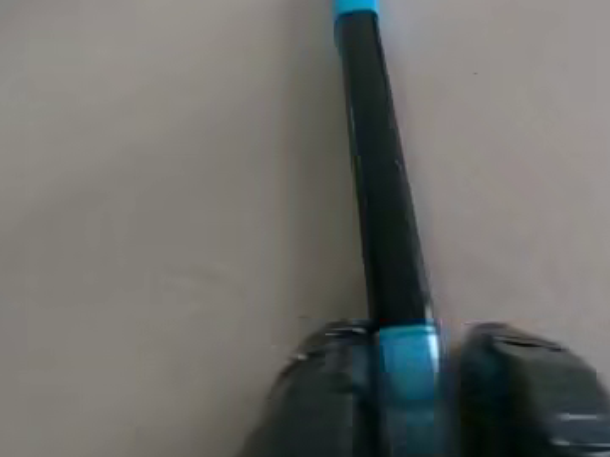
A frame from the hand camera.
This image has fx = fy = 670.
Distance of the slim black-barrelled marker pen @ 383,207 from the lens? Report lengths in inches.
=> 4.4 inches.
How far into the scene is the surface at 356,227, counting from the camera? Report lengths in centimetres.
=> 11.8 centimetres.
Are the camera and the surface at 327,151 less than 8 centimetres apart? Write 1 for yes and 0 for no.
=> 0
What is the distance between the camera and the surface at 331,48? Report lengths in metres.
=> 0.152 metres.
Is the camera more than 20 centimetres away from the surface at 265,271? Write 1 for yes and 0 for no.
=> 0
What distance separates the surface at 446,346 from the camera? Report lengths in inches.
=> 3.7 inches.
